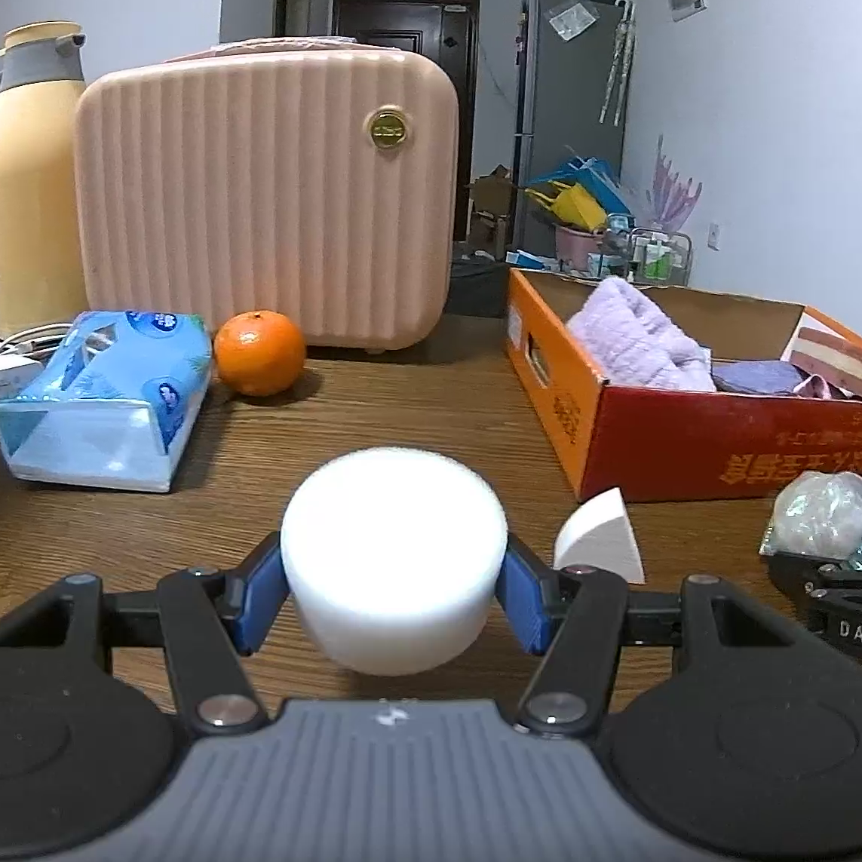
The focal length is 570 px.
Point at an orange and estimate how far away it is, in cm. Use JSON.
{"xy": [260, 353], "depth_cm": 35.8}
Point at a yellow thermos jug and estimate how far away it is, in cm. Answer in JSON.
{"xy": [25, 183], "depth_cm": 39.3}
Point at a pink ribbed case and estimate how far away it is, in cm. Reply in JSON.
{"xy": [262, 198], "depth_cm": 38.2}
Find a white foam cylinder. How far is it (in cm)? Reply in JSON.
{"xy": [394, 560], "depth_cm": 12.3}
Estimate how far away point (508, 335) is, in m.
0.455
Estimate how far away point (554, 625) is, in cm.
9.9
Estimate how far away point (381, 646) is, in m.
0.120
